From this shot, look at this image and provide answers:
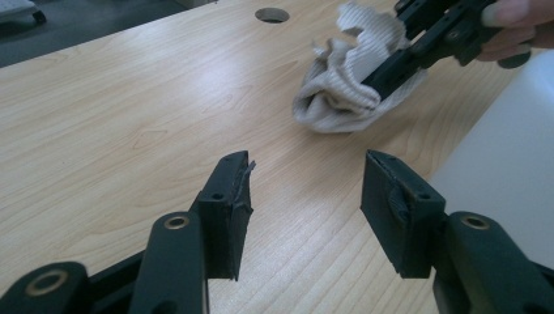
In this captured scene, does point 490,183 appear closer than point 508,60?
Yes

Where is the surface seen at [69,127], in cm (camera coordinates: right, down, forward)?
(-18.0, -2.6, 24.3)

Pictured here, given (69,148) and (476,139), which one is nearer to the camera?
(476,139)

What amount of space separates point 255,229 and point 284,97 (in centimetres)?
14.6

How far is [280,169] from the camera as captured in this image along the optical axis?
9.05 inches

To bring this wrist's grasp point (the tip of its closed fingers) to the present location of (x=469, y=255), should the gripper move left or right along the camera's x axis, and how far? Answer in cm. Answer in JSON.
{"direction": "right", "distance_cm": 2.9}

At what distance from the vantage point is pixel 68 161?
0.724 ft

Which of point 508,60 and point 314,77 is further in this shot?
point 508,60

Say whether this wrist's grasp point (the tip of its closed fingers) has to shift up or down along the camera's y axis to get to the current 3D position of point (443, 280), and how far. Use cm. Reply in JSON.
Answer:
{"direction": "down", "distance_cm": 2.2}

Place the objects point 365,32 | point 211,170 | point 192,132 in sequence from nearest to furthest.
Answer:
point 365,32, point 211,170, point 192,132

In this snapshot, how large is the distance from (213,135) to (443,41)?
187mm

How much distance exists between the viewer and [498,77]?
1.111 ft

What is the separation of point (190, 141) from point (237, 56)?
0.138m

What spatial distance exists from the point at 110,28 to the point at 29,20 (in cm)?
39.3

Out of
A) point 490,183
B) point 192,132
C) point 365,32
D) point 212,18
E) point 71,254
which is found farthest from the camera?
point 212,18

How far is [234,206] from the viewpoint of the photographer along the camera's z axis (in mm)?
79

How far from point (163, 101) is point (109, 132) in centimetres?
5.7

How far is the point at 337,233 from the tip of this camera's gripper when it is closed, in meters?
0.102

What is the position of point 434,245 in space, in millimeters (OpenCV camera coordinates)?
(39, 22, 70)

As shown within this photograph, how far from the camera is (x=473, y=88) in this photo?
0.321m

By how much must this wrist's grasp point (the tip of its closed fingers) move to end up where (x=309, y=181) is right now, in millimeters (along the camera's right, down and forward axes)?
(16, 11, 112)

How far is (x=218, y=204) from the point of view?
71 mm

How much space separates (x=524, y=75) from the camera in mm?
128

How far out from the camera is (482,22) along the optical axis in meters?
0.175

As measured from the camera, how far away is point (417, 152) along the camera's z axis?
0.825ft

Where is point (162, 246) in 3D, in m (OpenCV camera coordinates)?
(-0.025, 0.019, 0.061)
